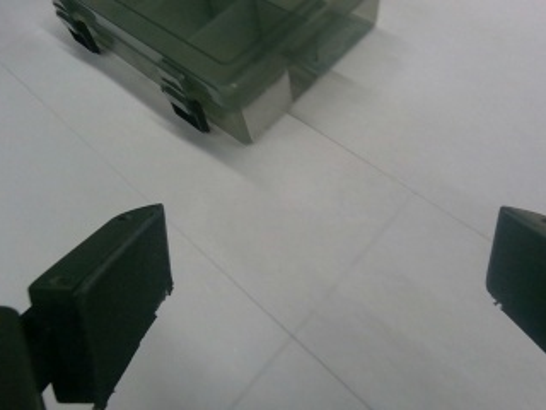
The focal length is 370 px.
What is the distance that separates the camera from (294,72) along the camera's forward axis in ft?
0.653

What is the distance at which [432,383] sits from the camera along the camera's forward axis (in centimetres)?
14.6

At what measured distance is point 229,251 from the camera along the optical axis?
18.7 cm

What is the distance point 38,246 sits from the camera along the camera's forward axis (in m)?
0.207

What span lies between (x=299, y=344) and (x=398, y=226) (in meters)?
0.073

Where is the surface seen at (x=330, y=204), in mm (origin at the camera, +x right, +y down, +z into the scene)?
(30, 0, 190)

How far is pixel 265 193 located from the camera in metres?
0.199

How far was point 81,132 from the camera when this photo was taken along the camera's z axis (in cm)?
24.1

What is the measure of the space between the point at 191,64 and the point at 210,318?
0.405 ft

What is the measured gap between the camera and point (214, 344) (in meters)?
0.168

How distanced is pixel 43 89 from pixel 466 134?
0.277 meters

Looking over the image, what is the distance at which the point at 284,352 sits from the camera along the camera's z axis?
0.161 metres

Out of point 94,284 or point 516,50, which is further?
point 516,50

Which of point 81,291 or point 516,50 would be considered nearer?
point 81,291

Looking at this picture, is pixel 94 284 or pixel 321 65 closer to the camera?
pixel 94 284

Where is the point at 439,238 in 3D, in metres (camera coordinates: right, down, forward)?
(0.079, 0.016, 0.172)

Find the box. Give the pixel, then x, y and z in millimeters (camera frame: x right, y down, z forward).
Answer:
[224, 43], at (-24, -82, 189)

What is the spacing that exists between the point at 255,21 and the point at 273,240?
118 mm
